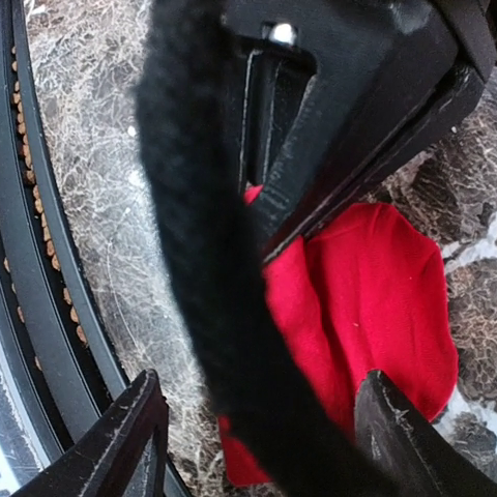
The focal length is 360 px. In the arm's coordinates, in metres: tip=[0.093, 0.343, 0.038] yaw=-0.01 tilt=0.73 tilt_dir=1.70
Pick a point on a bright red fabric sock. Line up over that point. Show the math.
Bright red fabric sock: at (356, 295)
Where the gripper would land: (275, 353)
Error right in the image ≈ 0.026 m
Error up in the image ≈ 0.018 m
Image right, in the arm's axes = (cos(yaw), sin(yaw)) = (cos(-0.01), sin(-0.01)) = (1.000, -0.010)
Image up, in the arm's axes = (-sin(yaw), cos(yaw)) = (0.010, 1.000)
Move = error right · image right + error up · image up = 0.026 · (1.000, -0.010) + 0.018 · (0.010, 1.000) = (0.026, 0.018) m
Goal = tip + move = (0.093, 0.343) + (0.026, 0.018) = (0.119, 0.361) m
Length of the move = √(0.026² + 0.018²) = 0.032 m
Lined up before the move (within 0.02 m)? 0.032 ≥ 0.02, so no
